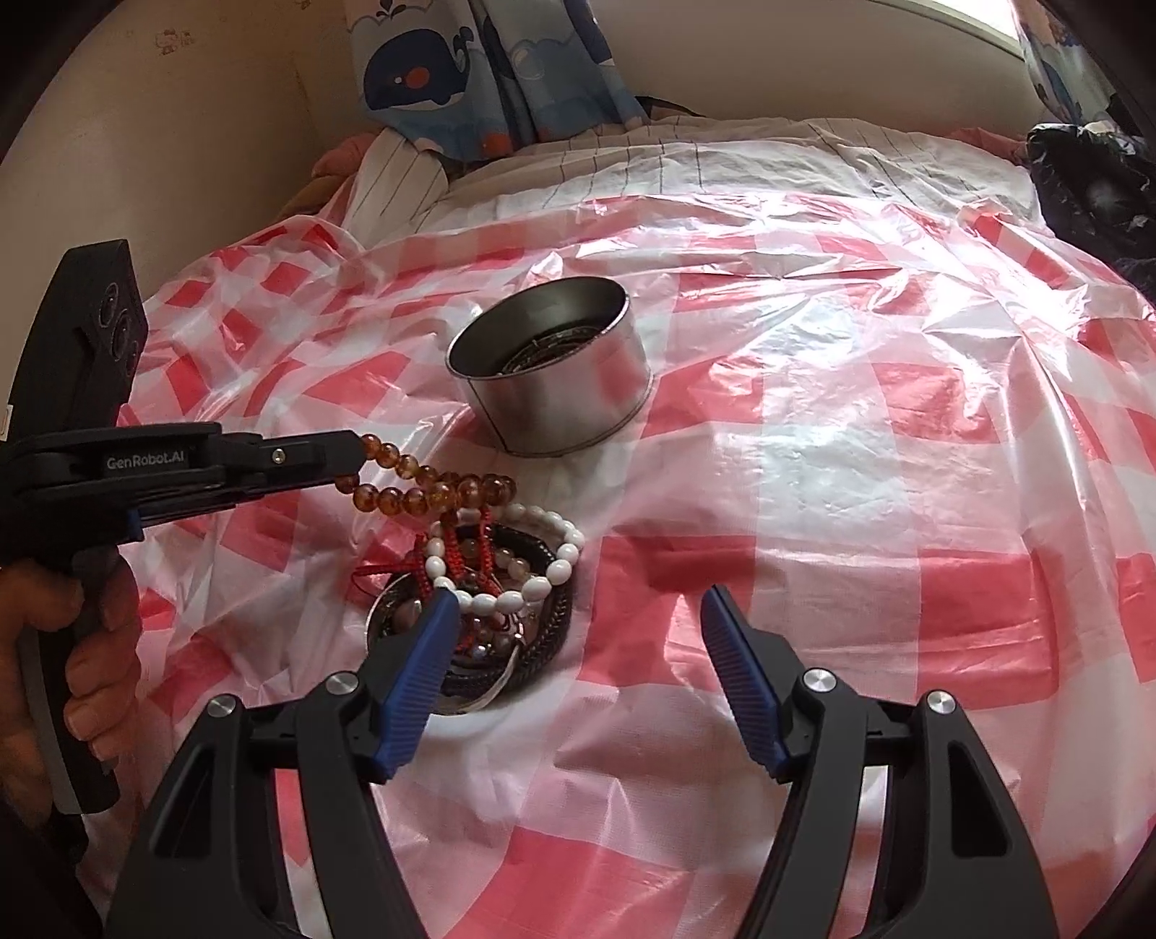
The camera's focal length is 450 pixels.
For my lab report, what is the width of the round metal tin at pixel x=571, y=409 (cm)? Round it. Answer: 9 cm
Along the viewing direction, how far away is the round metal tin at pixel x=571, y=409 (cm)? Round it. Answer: 20 cm
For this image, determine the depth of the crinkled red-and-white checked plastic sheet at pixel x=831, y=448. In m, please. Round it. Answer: 0.15 m
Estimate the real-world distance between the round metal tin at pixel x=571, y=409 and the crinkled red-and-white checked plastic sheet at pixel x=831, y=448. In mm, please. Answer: 111 mm
